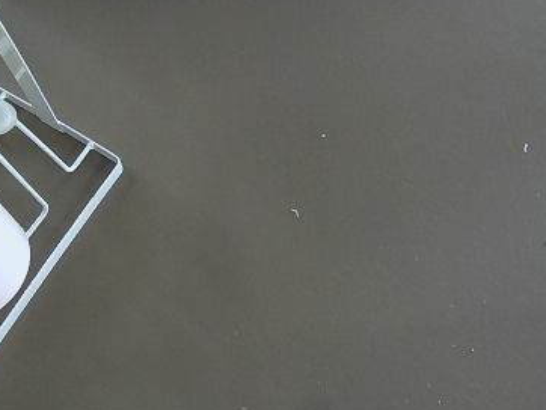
(1) how far the cup rack at pixel (79, 223) from pixel (388, 45)
In m, please. Reply in plain English.
Solution: Between the cup rack at pixel (79, 223) and pixel (388, 45), the distance is 0.271m.
(2) Camera-to-cup rack at pixel (79, 223) range? In m, please. Reply in plain English.
Solution: From the viewpoint of this photo, the cup rack at pixel (79, 223) is 0.487m away.
(3) What depth does the camera see pixel (299, 287) at? In m, please. Reply in plain English.
Solution: The distance between the lens and pixel (299, 287) is 0.485m.
